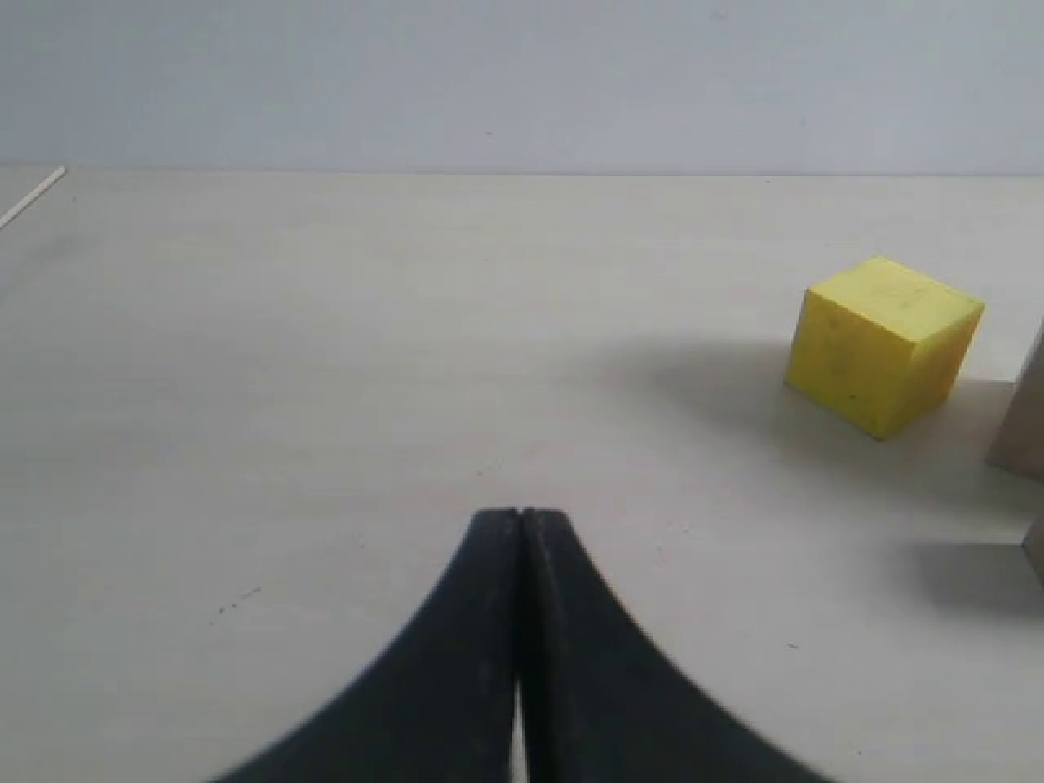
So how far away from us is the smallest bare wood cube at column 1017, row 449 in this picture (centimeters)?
39.4
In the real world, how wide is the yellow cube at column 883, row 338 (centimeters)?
8.3
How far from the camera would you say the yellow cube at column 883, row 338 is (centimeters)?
37.5
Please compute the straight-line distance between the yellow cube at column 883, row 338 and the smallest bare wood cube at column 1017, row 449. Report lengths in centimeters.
9.2
